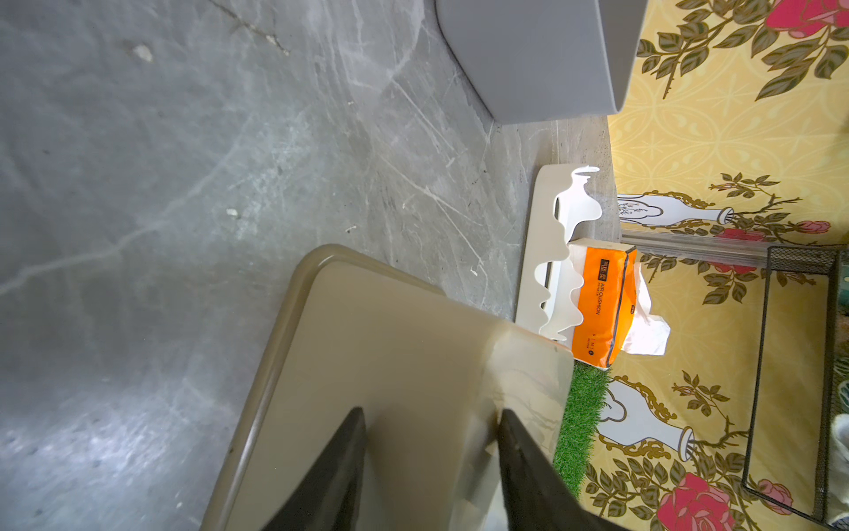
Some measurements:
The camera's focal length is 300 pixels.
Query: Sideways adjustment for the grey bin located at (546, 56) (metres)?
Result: Right 0.067 m
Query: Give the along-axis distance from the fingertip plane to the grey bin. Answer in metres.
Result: 0.133 m
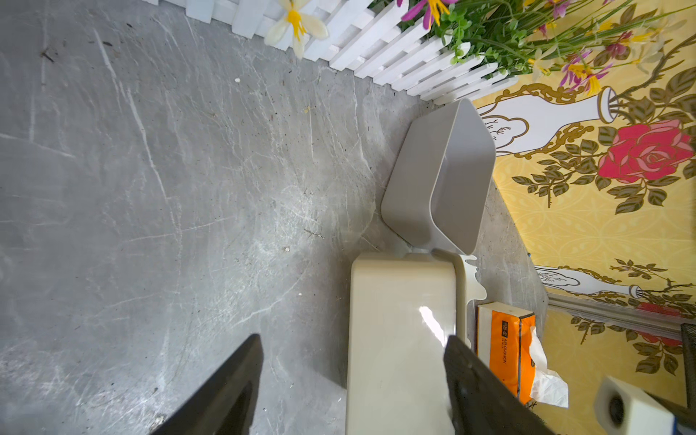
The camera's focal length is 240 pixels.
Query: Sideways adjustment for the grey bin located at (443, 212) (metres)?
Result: Right 0.159 m
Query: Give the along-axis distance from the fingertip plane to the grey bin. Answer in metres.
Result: 0.303 m
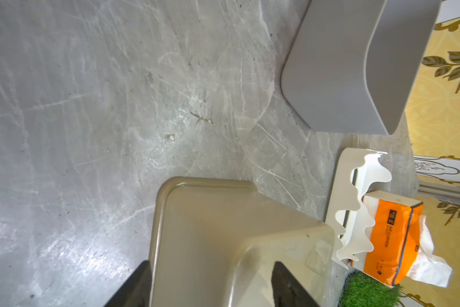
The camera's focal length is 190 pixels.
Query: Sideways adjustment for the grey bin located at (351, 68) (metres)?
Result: Right 0.121 m
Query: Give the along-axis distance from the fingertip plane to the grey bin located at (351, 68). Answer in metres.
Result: 0.115 m
